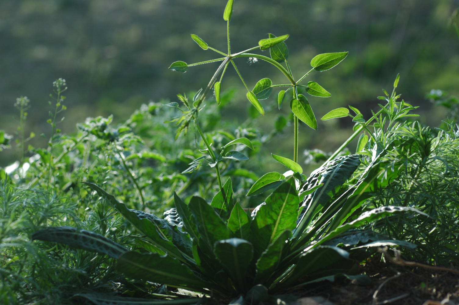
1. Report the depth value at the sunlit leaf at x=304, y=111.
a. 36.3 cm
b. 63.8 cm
b
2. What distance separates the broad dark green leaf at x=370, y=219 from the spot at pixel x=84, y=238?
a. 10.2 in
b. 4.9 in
a
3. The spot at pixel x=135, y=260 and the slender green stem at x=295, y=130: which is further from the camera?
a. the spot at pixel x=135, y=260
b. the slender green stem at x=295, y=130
b
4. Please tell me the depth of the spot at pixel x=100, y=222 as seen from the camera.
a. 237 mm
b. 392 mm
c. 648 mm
c
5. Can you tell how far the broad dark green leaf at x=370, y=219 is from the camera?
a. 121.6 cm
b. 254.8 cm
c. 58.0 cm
c
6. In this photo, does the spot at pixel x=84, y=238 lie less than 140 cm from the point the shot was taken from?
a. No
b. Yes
b
